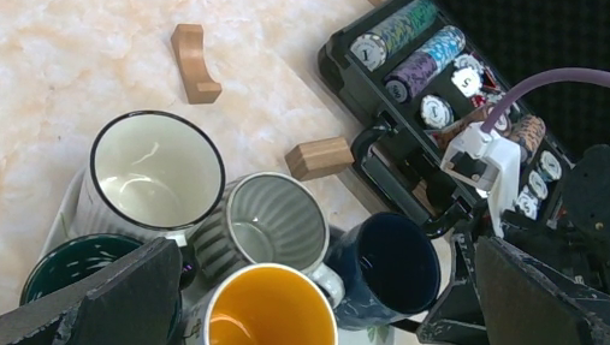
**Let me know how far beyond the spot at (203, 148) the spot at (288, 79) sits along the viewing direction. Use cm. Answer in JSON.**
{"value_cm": 20.0}

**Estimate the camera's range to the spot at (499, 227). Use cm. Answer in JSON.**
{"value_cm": 36.2}

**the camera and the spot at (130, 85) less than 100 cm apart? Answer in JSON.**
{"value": true}

